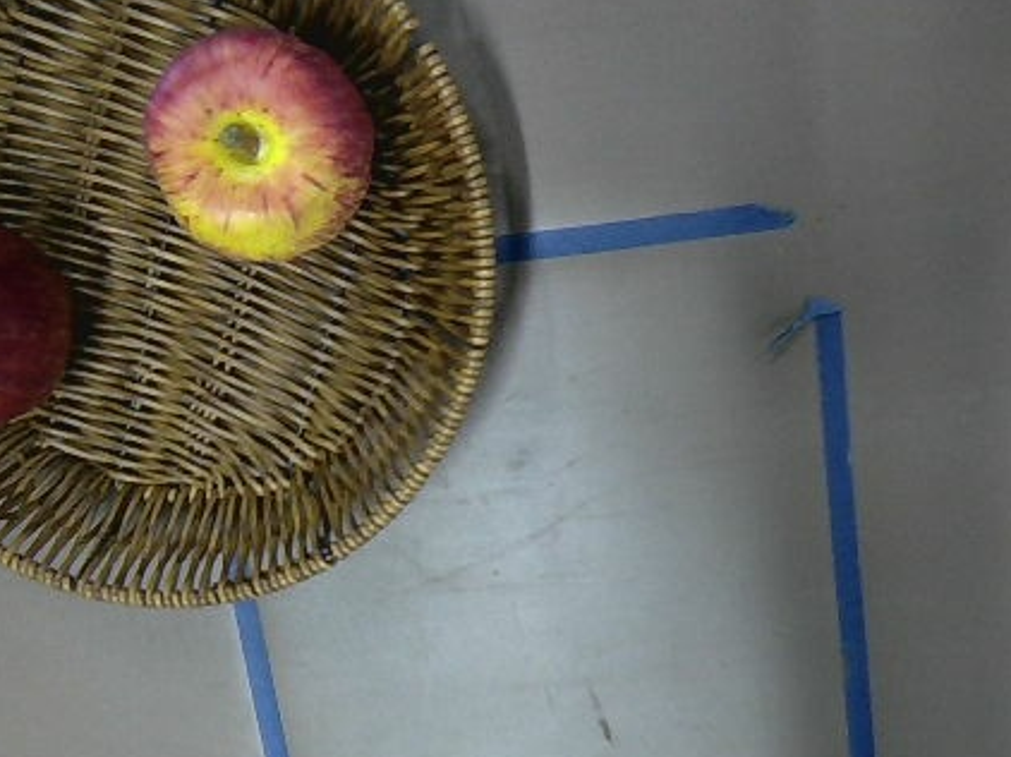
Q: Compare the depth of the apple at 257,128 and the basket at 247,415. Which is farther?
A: basket
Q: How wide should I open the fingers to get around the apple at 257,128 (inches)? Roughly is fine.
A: 3
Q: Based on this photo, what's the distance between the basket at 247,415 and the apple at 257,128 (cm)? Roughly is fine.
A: 11
